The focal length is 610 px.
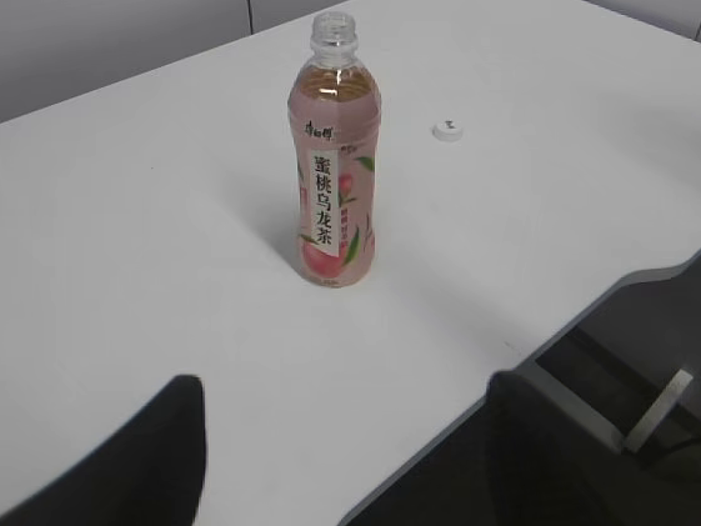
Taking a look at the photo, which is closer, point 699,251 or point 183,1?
point 699,251

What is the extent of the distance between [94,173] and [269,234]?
203mm

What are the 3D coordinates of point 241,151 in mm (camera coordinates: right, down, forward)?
(-113, -116, 633)

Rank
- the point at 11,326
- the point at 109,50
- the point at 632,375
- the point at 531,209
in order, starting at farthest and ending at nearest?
the point at 632,375 → the point at 109,50 → the point at 531,209 → the point at 11,326

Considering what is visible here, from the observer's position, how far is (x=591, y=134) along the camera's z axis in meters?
0.66

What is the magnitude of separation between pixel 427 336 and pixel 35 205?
383 mm

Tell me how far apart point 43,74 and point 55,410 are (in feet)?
1.76

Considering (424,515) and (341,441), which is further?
(424,515)

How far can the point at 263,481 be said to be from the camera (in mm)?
386

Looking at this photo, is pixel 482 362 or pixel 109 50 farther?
pixel 109 50

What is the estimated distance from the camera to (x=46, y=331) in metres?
0.47

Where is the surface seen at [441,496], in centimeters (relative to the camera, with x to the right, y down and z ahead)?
(16.5, 42.3, 114.8)

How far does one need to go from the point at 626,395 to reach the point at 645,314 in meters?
0.21

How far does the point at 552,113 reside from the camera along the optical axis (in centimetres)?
68.8

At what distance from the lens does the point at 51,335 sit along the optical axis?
1.521 feet

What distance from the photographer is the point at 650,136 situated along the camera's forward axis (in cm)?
65.2

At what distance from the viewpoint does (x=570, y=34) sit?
0.83 metres

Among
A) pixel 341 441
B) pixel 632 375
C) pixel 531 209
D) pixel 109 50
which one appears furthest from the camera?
pixel 632 375

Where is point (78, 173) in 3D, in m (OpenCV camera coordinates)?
(-0.271, -0.090, 0.604)

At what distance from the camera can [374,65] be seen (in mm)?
762

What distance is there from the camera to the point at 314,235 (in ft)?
1.51

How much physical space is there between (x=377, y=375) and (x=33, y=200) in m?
0.37

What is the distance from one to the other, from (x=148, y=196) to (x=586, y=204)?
41.0 centimetres
